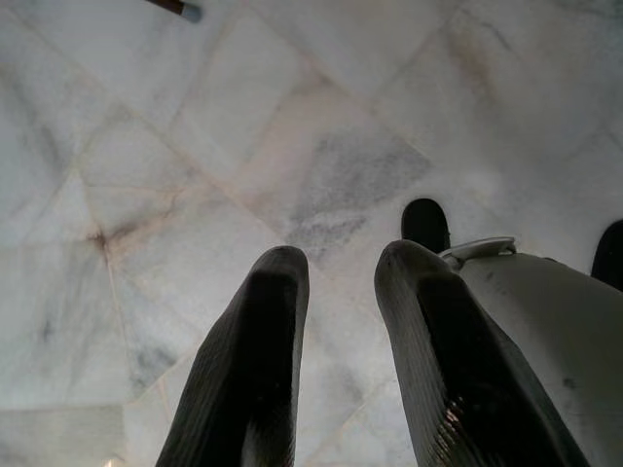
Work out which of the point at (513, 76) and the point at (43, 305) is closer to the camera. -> The point at (513, 76)
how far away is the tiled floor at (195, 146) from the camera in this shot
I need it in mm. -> Approximately 685 millimeters
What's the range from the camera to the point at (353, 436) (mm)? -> Approximately 685 millimeters
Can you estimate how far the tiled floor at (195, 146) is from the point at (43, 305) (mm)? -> Approximately 442 millimeters
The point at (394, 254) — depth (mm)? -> Approximately 93 millimeters
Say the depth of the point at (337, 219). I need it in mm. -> Approximately 655 millimeters
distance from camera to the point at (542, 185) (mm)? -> Approximately 603 millimeters
